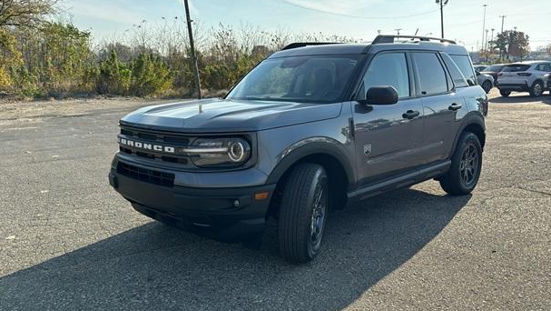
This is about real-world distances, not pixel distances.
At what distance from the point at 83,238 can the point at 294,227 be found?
7.15 ft

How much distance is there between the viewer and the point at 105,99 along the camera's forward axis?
21.7m

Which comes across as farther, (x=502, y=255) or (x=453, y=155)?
(x=453, y=155)

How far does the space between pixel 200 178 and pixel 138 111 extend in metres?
1.16

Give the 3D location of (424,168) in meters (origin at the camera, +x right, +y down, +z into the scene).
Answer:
(1.66, 0.15, 4.68)

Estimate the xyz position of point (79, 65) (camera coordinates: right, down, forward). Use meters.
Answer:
(-11.16, -5.09, 24.05)

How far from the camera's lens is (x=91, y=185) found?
19.7ft

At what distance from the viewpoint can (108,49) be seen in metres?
26.1

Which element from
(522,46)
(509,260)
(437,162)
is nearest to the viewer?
(509,260)

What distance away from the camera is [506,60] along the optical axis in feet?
232

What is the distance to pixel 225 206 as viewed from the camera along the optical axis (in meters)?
2.96

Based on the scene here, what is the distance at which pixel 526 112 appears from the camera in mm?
15044

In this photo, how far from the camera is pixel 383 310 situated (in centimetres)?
283

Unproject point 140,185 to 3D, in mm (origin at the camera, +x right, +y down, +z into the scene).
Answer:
(-1058, 231, 3299)

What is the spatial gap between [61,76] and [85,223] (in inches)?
856

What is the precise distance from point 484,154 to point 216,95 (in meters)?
16.5

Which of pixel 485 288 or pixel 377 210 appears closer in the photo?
pixel 485 288

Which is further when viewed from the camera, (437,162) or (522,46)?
(522,46)

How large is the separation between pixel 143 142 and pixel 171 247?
1.08 meters

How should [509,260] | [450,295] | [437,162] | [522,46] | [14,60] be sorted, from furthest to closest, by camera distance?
[522,46]
[14,60]
[437,162]
[509,260]
[450,295]

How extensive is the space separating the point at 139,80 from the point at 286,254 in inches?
863

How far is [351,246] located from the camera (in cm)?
388

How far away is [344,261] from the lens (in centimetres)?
359
